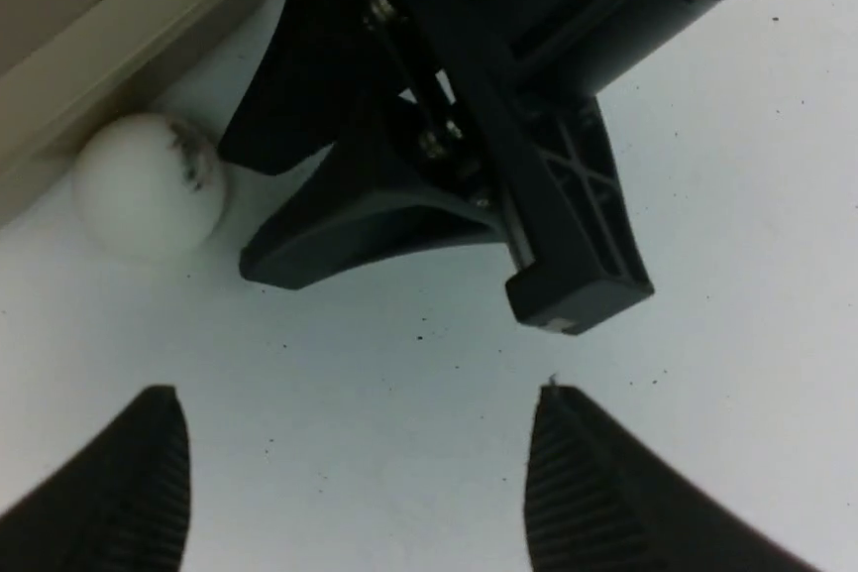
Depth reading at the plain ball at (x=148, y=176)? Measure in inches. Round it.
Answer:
10 inches
